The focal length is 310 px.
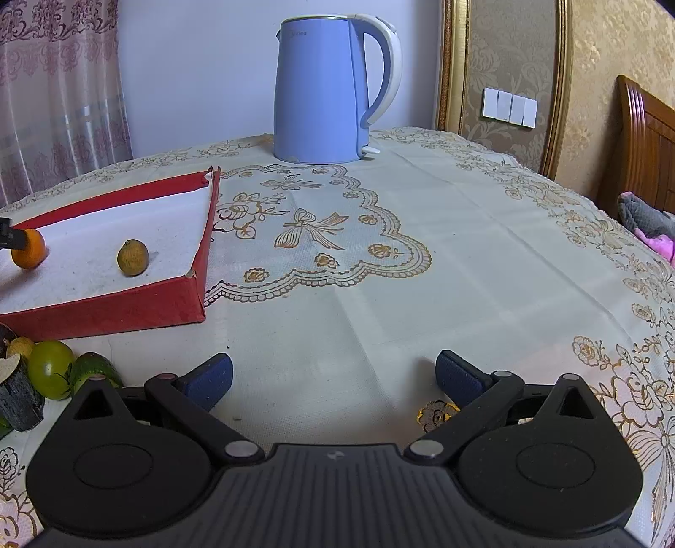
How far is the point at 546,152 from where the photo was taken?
74.6 centimetres

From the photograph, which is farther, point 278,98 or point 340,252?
point 278,98

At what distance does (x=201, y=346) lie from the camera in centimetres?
16.6

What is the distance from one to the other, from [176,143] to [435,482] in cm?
133.4

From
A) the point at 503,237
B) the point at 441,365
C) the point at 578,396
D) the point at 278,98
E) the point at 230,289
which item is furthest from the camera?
the point at 278,98

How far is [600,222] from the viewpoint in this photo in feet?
1.094

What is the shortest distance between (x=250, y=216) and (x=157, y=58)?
1128 mm

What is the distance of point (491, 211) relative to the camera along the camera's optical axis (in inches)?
12.61

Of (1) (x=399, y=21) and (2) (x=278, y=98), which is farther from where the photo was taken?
(1) (x=399, y=21)

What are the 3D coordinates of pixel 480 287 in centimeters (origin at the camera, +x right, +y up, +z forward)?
(10.6, -0.5, 21.3)

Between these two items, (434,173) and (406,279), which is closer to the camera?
(406,279)

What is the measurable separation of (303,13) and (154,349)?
3.474 ft

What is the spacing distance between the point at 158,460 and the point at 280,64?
19.40 inches

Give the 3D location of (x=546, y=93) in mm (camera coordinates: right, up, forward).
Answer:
(617, 545, 644)

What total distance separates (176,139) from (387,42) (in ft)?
3.396

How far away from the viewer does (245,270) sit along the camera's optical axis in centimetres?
22.5

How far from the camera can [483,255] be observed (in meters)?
0.248

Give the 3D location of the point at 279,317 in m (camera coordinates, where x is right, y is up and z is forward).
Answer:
(-0.033, -0.022, 0.188)

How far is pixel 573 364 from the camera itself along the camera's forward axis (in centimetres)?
14.7

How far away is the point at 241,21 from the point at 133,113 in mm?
597

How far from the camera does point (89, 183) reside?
425 mm

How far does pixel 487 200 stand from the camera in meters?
0.348

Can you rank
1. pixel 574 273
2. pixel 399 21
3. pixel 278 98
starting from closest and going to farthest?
pixel 574 273
pixel 278 98
pixel 399 21
